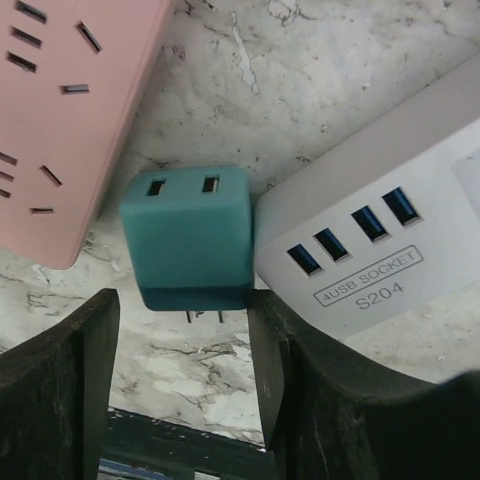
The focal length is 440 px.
If someone said the pink power strip is to the right of the teal USB plug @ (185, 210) in this photo, would they be wrong?
=> yes
Taking horizontal pixel position as a number rising toward the right, does the pink power strip score lower than the teal USB plug?
=> yes
